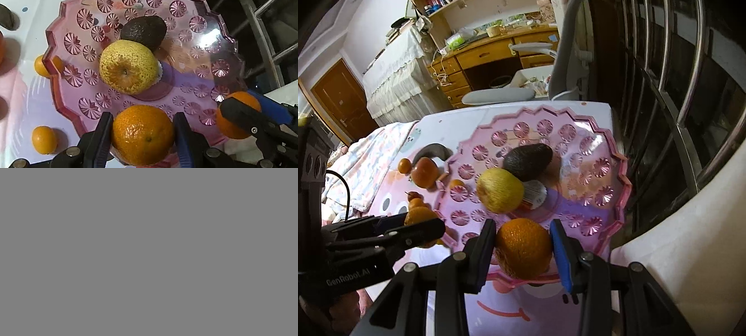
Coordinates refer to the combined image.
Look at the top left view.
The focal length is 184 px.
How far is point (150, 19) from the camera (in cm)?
25.1
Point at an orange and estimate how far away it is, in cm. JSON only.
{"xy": [143, 134], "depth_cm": 9.3}
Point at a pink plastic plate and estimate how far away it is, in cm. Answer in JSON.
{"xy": [204, 36], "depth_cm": 29.1}
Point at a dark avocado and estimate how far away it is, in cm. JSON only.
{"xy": [145, 30], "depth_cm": 24.1}
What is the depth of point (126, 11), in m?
0.278
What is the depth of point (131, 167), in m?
0.218
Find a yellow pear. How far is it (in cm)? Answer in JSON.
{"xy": [128, 67], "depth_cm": 20.2}
